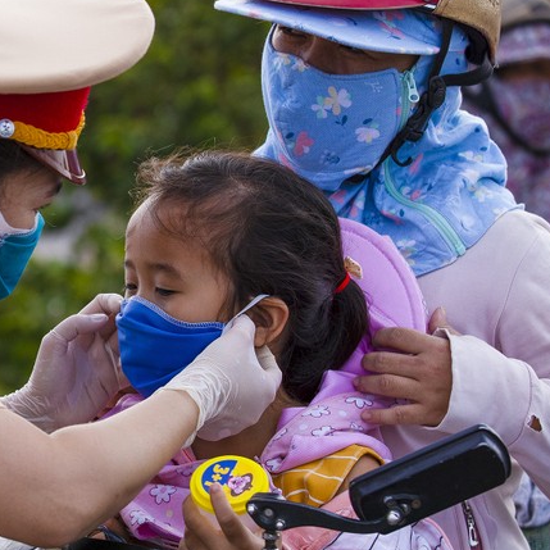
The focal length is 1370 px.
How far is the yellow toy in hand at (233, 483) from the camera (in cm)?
211.3
